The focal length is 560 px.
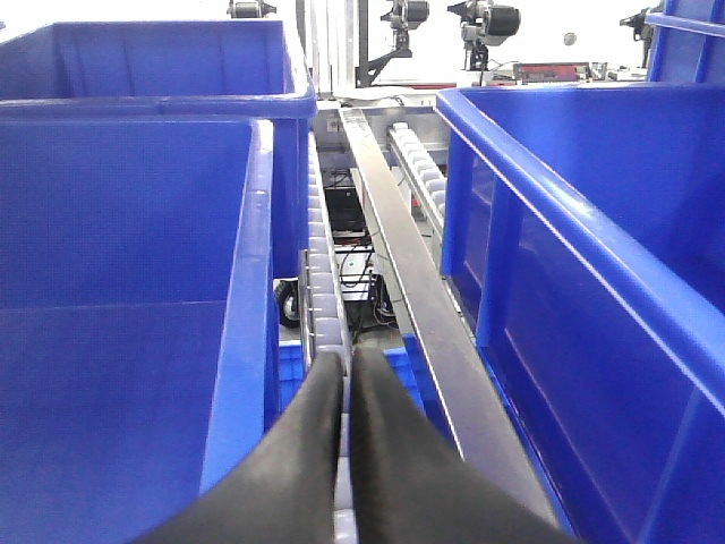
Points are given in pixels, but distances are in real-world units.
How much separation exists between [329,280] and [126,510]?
0.907 ft

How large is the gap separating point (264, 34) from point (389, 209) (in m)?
0.433

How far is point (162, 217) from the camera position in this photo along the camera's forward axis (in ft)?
1.413

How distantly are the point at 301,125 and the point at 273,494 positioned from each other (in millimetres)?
413

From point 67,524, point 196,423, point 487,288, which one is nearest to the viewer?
point 67,524

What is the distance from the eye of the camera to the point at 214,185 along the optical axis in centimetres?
42.2

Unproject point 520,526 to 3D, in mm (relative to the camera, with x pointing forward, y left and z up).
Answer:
(61, -19, -30)

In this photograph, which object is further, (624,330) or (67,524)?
(67,524)

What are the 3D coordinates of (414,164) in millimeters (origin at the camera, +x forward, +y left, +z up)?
(830, -96, 122)

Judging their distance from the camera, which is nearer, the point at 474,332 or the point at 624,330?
the point at 624,330

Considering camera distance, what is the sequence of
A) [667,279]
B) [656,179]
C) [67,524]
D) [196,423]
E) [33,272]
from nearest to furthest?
[667,279] < [67,524] < [196,423] < [33,272] < [656,179]

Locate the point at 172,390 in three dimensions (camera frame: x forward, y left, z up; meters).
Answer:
(0.384, 0.120, -0.098)

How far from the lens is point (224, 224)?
439 millimetres

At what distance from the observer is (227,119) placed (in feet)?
1.327

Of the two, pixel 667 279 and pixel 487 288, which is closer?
pixel 667 279

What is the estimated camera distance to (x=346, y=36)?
2156mm

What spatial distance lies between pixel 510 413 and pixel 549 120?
239 mm

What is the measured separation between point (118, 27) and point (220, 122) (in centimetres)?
51.7

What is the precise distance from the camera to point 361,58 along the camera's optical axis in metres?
2.153

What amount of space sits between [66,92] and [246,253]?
69.5cm

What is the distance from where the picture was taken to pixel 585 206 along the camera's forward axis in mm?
253

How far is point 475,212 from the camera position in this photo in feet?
1.425

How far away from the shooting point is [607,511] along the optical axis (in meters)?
0.266
